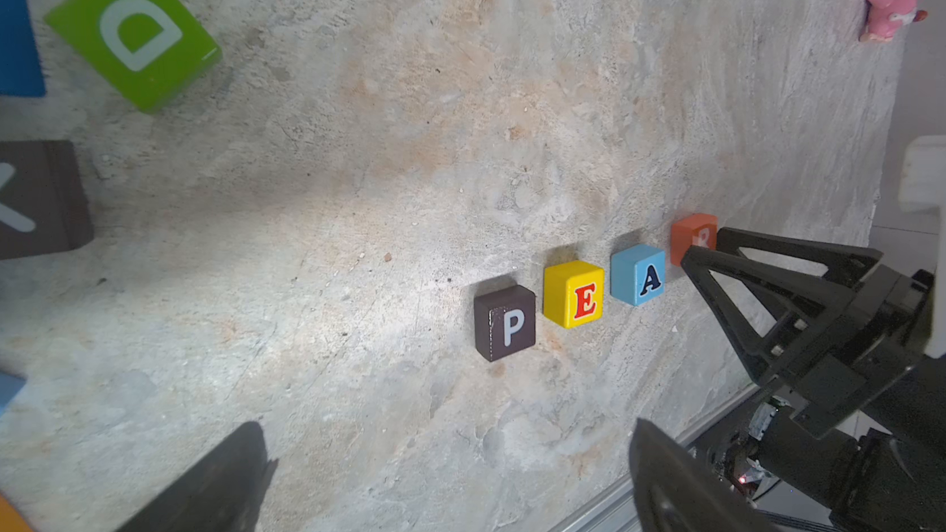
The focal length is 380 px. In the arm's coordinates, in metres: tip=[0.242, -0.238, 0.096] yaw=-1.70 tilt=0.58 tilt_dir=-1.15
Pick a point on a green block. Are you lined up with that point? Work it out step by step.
Green block: pixel (125, 21)
Going straight down, the gripper lands at: (357, 308)
Offset right in the image: about -0.065 m
Offset up in the image: about 0.099 m
Image right, in the arm's axes = (cos(yaw), sin(yaw)) = (cos(-1.70), sin(-1.70)) = (-0.129, -0.992)
Image up, in the arm's axes = (-sin(yaw), cos(yaw)) = (0.992, -0.129)
Move = offset right * image right + offset up * image up = -0.065 * (-0.129, -0.992) + 0.099 * (0.992, -0.129) = (0.107, 0.052) m
Goal = tip + move = (0.242, -0.238) + (0.107, 0.052) = (0.349, -0.186) m
Distance to move = sqrt(0.107^2 + 0.052^2) = 0.119 m
Lined up (within 0.02 m)? 0.119 >= 0.02, so no
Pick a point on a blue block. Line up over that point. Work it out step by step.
Blue block: pixel (637, 265)
Going straight down, the gripper lands at: (357, 308)
Offset right in the image: about 0.166 m
Offset up in the image: about -0.001 m
Image right, in the arm's axes = (cos(yaw), sin(yaw)) = (cos(-1.70), sin(-1.70)) = (-0.129, -0.992)
Image up, in the arm's axes = (-sin(yaw), cos(yaw)) = (0.992, -0.129)
Move = offset right * image right + offset up * image up = 0.166 * (-0.129, -0.992) + (-0.001) * (0.992, -0.129) = (-0.022, -0.165) m
Goal = tip + move = (0.242, -0.238) + (-0.022, -0.165) = (0.220, -0.403) m
Distance to move = sqrt((-0.022)^2 + (-0.165)^2) = 0.166 m
Lined up to begin with (within 0.02 m)? 0.166 >= 0.02, so no
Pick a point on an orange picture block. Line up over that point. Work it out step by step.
Orange picture block: pixel (697, 230)
Going straight down, the gripper lands at: (357, 308)
Offset right in the image: about 0.232 m
Offset up in the image: about 0.012 m
Image right, in the arm's axes = (cos(yaw), sin(yaw)) = (cos(-1.70), sin(-1.70)) = (-0.129, -0.992)
Image up, in the arm's axes = (-sin(yaw), cos(yaw)) = (0.992, -0.129)
Move = offset right * image right + offset up * image up = 0.232 * (-0.129, -0.992) + 0.012 * (0.992, -0.129) = (-0.018, -0.232) m
Goal = tip + move = (0.242, -0.238) + (-0.018, -0.232) = (0.224, -0.470) m
Distance to move = sqrt((-0.018)^2 + (-0.232)^2) = 0.233 m
Lined up to begin with (within 0.02 m)? 0.233 >= 0.02, so no
